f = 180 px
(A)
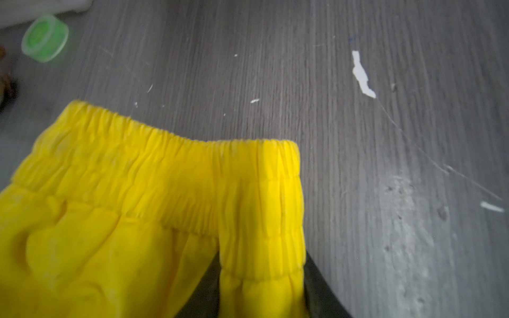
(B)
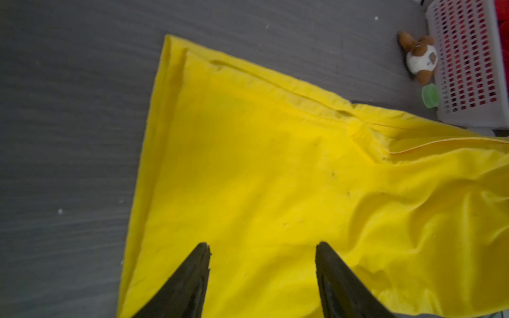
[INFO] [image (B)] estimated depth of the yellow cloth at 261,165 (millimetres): 196
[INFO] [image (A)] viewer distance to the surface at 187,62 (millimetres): 152
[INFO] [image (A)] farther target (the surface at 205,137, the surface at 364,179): surface at 205,137
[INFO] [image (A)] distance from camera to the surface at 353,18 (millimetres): 127
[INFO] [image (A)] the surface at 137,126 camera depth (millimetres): 110
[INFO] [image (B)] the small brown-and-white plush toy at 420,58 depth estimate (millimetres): 347
